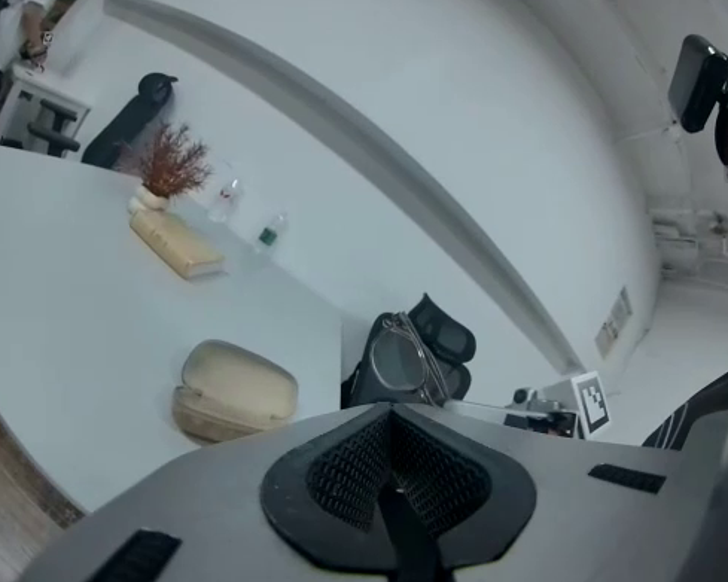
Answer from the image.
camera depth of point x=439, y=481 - 66 millimetres
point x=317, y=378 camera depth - 475 millimetres
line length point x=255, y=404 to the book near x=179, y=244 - 411 millimetres
